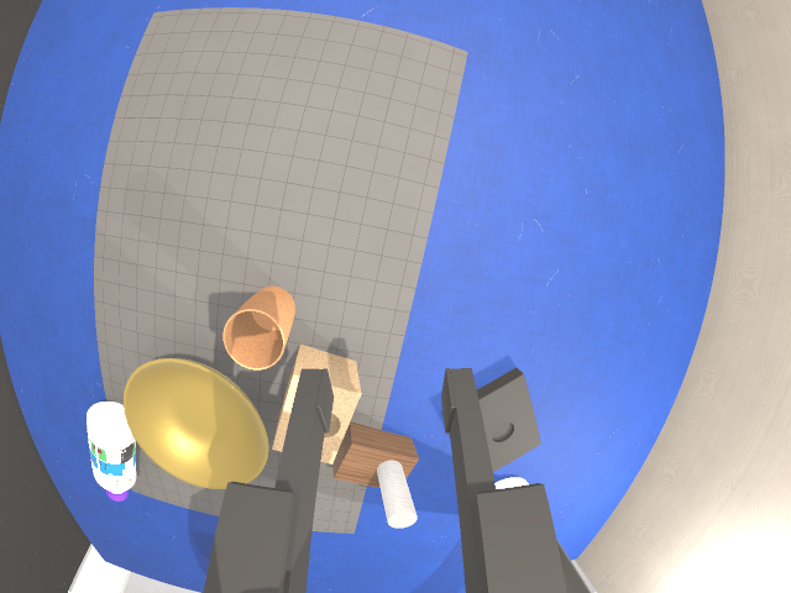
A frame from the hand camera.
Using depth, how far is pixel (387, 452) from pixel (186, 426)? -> 0.201 m.
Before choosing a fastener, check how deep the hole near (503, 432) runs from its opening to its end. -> 0.005 m.
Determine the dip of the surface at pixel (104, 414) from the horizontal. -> 90°.
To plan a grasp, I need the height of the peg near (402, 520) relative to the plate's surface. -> 0.062 m.
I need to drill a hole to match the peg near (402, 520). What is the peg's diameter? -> 0.024 m.
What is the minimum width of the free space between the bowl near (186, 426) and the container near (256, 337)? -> 0.037 m.
